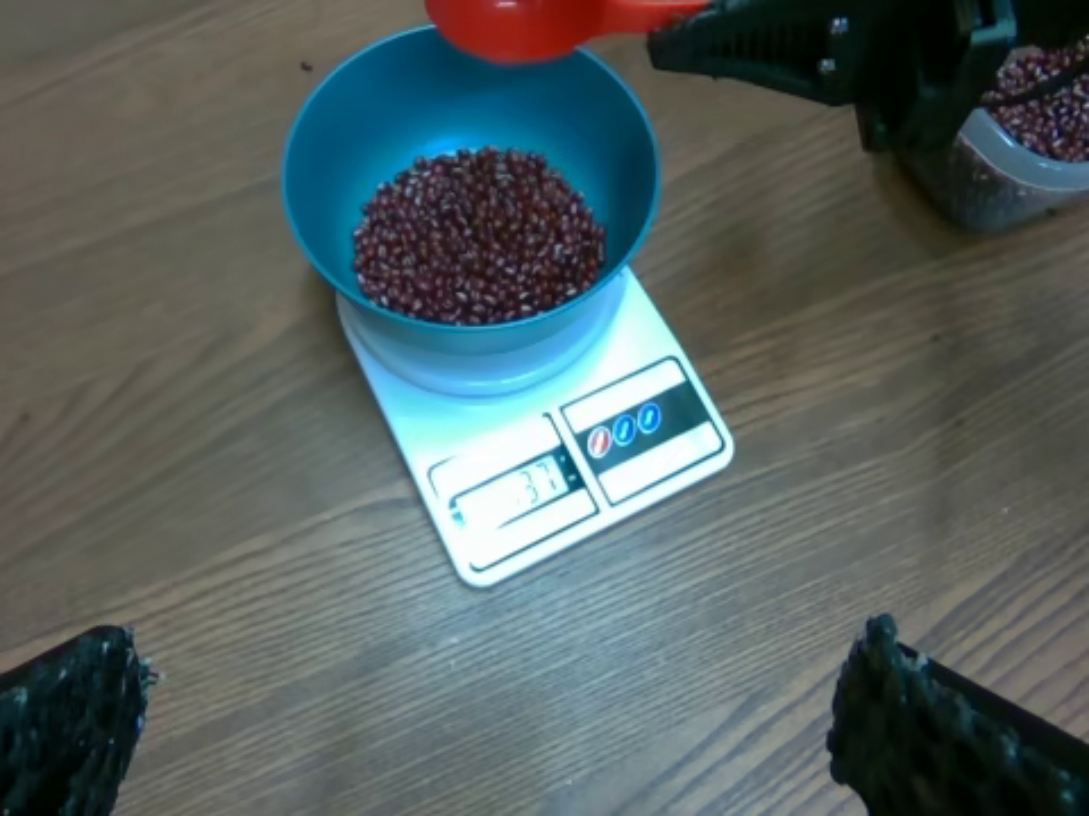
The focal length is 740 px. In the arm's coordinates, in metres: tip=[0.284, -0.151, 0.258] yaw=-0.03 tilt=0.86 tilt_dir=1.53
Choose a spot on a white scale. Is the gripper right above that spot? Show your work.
White scale: pixel (556, 431)
Going straight down, the gripper lands at: (487, 707)
Gap right in the picture: about 0.032 m
Gap up in the picture: about 0.127 m
Picture right, in the arm's axes = (cos(yaw), sin(yaw)) = (cos(-0.03), sin(-0.03)) = (1.000, -0.030)
Picture up, in the arm's axes = (-sin(yaw), cos(yaw)) = (0.030, 1.000)
Move = gap right * picture right + gap up * picture up = 0.032 * (1.000, -0.030) + 0.127 * (0.030, 1.000) = (0.036, 0.126) m
Target = tip + move = (0.284, -0.151) + (0.036, 0.126) = (0.320, -0.025) m
Length of the move = sqrt(0.036^2 + 0.126^2) = 0.131 m
Lined up (within 0.02 m)? 0.131 >= 0.02, so no
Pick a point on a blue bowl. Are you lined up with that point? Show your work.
Blue bowl: pixel (416, 100)
Going straight down, the gripper lands at: (487, 707)
Gap right in the picture: about -0.042 m
Gap up in the picture: about 0.287 m
Picture right, in the arm's axes = (cos(yaw), sin(yaw)) = (cos(-0.03), sin(-0.03)) = (1.000, -0.030)
Picture up, in the arm's axes = (-sin(yaw), cos(yaw)) = (0.030, 1.000)
Move = gap right * picture right + gap up * picture up = -0.042 * (1.000, -0.030) + 0.287 * (0.030, 1.000) = (-0.033, 0.288) m
Target = tip + move = (0.284, -0.151) + (-0.033, 0.288) = (0.251, 0.137) m
Length of the move = sqrt((-0.033)^2 + 0.288^2) = 0.290 m
Lined up (within 0.02 m)? 0.290 >= 0.02, so no
